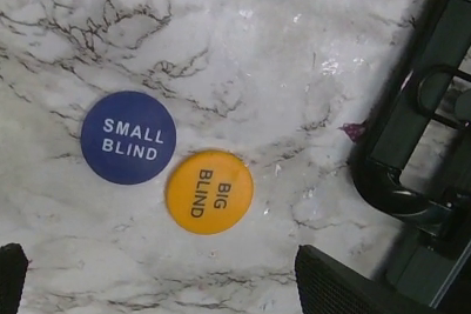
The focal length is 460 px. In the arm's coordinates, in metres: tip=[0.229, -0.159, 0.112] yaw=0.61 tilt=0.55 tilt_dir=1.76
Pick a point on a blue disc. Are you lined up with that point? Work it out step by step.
Blue disc: at (127, 138)
Going straight down, the gripper lands at: (121, 166)
Gap right in the picture: about 0.003 m
Gap up in the picture: about 0.015 m
Picture right, in the arm's axes = (cos(yaw), sin(yaw)) = (cos(0.61), sin(0.61)) = (0.820, 0.573)
Picture up, in the arm's axes = (-sin(yaw), cos(yaw)) = (-0.573, 0.820)
Move = gap right * picture right + gap up * picture up = 0.003 * (0.820, 0.573) + 0.015 * (-0.573, 0.820) = (-0.006, 0.014) m
Goal = tip + move = (0.229, -0.159) + (-0.006, 0.014) = (0.223, -0.145) m
Length of the move = sqrt((-0.006)^2 + 0.014^2) = 0.015 m
Lined up (within 0.02 m)? 0.015 < 0.02, so yes
